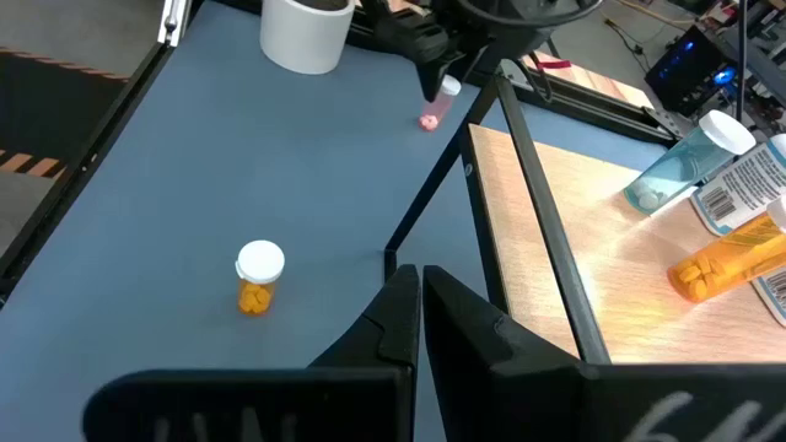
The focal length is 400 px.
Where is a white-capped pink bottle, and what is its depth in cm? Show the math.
Location: (435, 111)
Edges: (422, 128), (455, 79)
Apparent size = √((455 - 422)² + (128 - 79)²) = 59 px
Physical size ≈ 6.5 cm
Distance = focal length × physical size / apparent size = 400 × 6.5 / 59 = 44.1 cm
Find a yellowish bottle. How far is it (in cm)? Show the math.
Location: (746, 253)
Edges: (725, 236), (752, 277)
Apparent size = √((752 - 725)² + (277 - 236)²) = 49 px
Physical size ≈ 2.1 cm
Distance = focal length × physical size / apparent size = 400 × 2.1 / 49 = 17.1 cm
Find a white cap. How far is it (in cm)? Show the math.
Location: (260, 257)
Edges: (236, 262), (284, 262)
Apparent size = 284 - 236 = 48 px
Physical size ≈ 2.7 cm
Distance = focal length × physical size / apparent size = 400 × 2.7 / 48 = 22.5 cm
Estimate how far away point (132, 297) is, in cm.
25.3
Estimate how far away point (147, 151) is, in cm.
32.0
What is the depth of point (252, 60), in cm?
42.9
